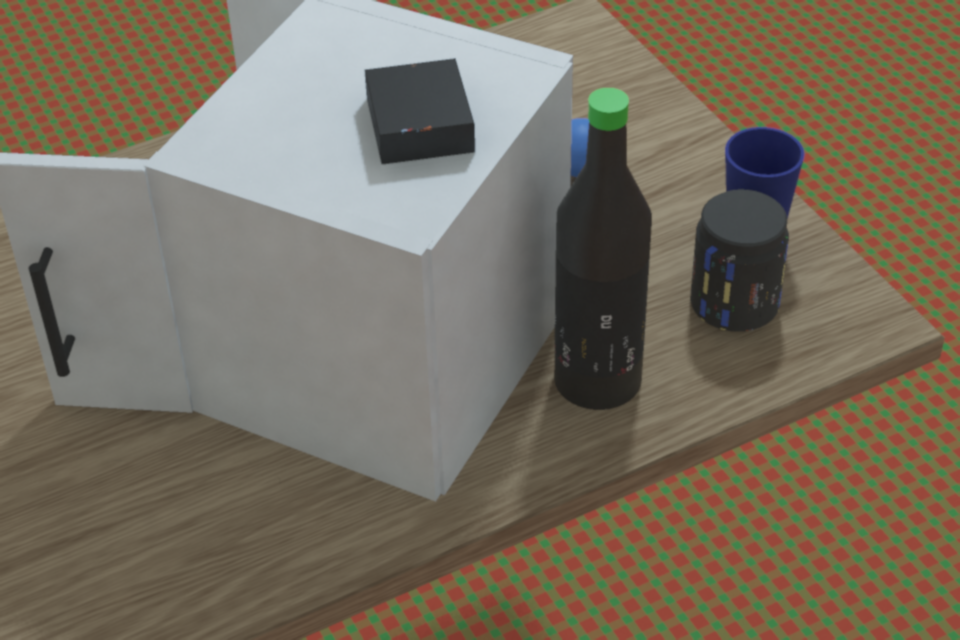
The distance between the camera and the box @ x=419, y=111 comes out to 1.3m.
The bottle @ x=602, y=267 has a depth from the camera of 1.4m.
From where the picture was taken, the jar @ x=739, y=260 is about 1.5m away.
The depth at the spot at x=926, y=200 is 2.9m.
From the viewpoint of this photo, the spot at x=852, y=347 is 1.6m away.
